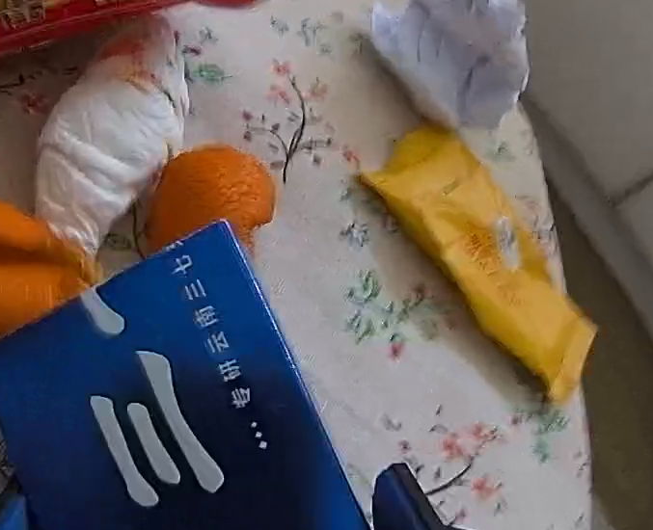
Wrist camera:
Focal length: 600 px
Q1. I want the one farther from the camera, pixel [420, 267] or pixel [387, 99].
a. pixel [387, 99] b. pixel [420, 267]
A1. a

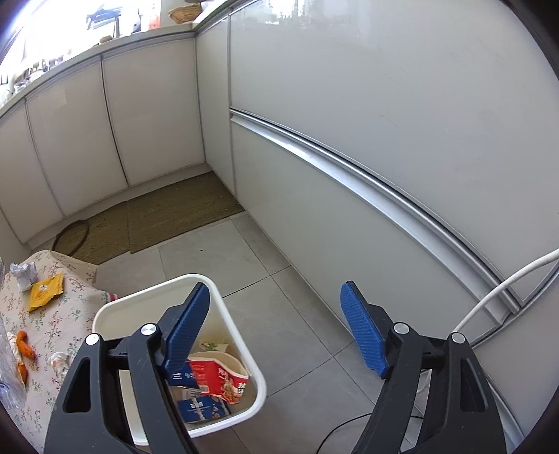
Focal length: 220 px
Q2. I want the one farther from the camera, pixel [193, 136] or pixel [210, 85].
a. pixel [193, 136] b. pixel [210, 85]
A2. a

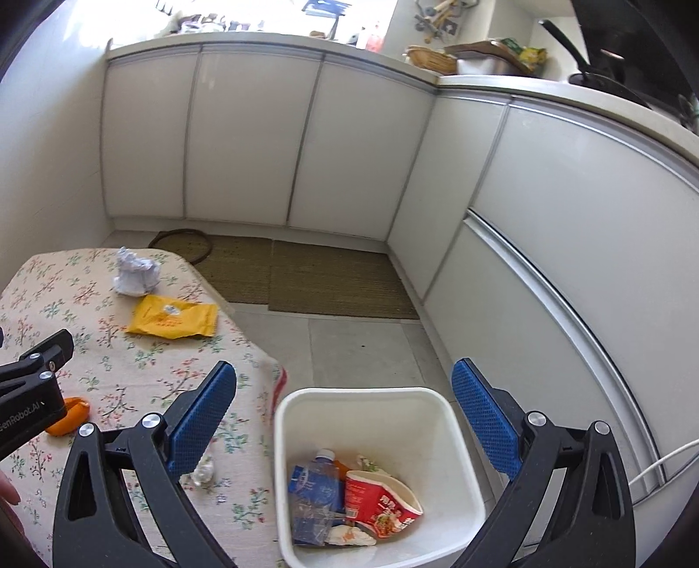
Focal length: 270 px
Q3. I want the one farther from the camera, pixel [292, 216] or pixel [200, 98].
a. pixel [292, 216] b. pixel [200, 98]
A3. a

